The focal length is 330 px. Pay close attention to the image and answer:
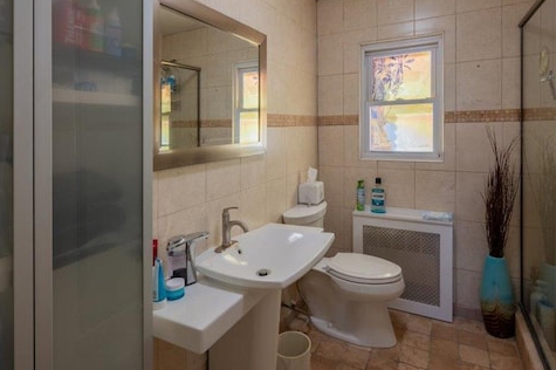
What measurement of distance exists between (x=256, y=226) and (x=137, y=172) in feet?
3.69

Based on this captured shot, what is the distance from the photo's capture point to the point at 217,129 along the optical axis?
5.27 feet

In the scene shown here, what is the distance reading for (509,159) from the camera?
7.03ft

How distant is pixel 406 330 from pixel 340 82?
1865 mm

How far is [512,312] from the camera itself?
83.5 inches

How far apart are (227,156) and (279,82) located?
76 centimetres

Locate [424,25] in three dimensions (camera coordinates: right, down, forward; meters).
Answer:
(1.06, -1.16, 2.27)

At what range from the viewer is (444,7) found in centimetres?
220

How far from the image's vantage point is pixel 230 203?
174 centimetres

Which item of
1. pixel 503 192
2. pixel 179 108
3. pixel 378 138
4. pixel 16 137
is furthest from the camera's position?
pixel 378 138

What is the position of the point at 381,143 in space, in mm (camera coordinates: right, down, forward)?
(824, -340, 2599)

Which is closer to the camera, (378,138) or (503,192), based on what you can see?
(503,192)

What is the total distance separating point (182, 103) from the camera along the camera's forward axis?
1398 millimetres

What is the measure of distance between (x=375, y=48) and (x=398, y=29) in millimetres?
209

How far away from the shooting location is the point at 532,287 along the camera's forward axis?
2.05m

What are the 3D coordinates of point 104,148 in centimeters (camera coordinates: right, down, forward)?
(-44, -10, 84)

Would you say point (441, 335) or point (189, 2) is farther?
point (441, 335)

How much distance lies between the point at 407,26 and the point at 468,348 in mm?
2179

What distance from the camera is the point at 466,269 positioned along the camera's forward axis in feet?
7.67

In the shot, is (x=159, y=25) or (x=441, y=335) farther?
(x=441, y=335)

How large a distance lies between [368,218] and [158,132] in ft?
5.58

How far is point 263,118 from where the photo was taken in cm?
193

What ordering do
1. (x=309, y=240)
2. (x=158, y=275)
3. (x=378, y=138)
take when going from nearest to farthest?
(x=158, y=275), (x=309, y=240), (x=378, y=138)
